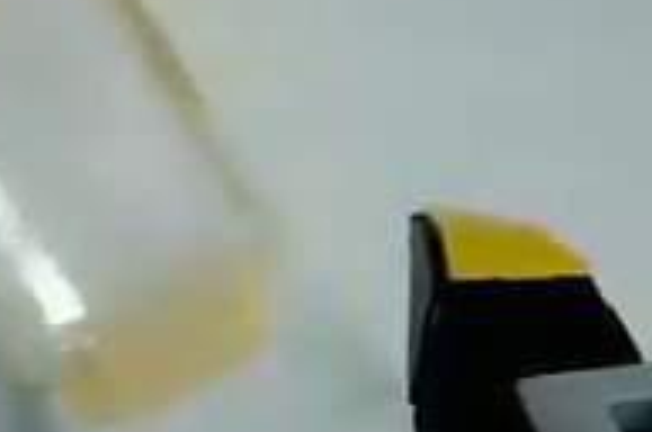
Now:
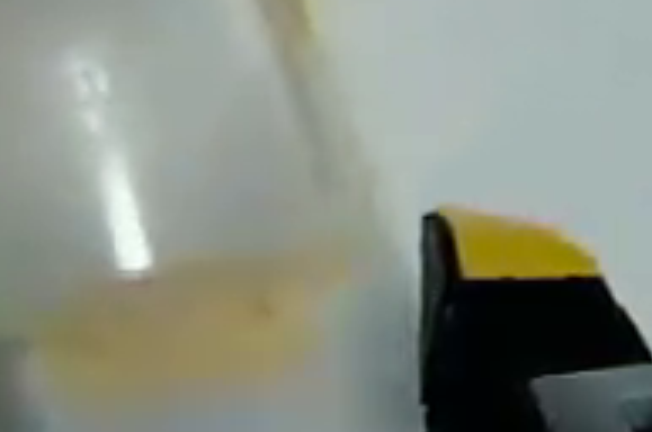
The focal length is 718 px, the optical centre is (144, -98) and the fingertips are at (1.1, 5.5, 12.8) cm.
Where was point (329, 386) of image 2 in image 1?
[294, 385]
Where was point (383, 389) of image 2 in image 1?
[344, 385]
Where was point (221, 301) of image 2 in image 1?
[186, 319]
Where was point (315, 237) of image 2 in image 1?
[245, 257]
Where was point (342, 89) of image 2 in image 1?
[233, 134]
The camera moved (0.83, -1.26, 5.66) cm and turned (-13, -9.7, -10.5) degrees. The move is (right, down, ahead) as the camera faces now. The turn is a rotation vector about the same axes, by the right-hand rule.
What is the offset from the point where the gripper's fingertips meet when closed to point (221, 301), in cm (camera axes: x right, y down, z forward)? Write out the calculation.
Match in image 1: (186, 319)
Lens distortion: large, but it has little effect on this depth
With the camera's turn undone = (186, 319) rotated by (13, 9.7, 10.5) degrees = (243, 140)
Parallax in y = 140 - 301 = -161 px
Pixels from centre = 140 - (-98) = 238 px
Depth = (focal length × move down - pixels from centre × move ahead) / parallax = (718 × (-1.26) - 238 × 5.66) / (-161) = (-904.68 - 1347.08) / (-161) = -2251.76 / (-161) = 14.0 cm
Right of the camera ≈ 1.7 cm
Down from the camera ≈ 8.8 cm
From the fingertips = (right, down, depth) - fingertips = (1.7, 8.8, 14.0) - (1.1, 5.5, 12.8) = (0.6, 3.3, 1.2) cm
If I closed now, would that point be between the fingertips? no
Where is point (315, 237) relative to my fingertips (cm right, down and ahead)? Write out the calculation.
Match in image 1: (245, 257)
Lens distortion: large, but it has little effect on this depth
With the camera's turn undone = (245, 257) rotated by (13, 9.7, 10.5) degrees = (309, 102)
Parallax in y = 102 - 237 = -135 px
Pixels from centre = 102 - (-98) = 200 px
Depth = (focal length × move down - pixels from centre × move ahead) / parallax = (718 × (-1.26) - 200 × 5.66) / (-135) = (-904.68 - 1132) / (-135) = -2036.68 / (-135) = 15.1 cm
Right of the camera ≈ 4.0 cm
Down from the camera ≈ 7.8 cm
From the fingertips = (right, down, depth) - fingertips = (4.0, 7.8, 15.1) - (1.1, 5.5, 12.8) = (2.9, 2.3, 2.3) cm
If I closed now, would that point be between the fingertips? no
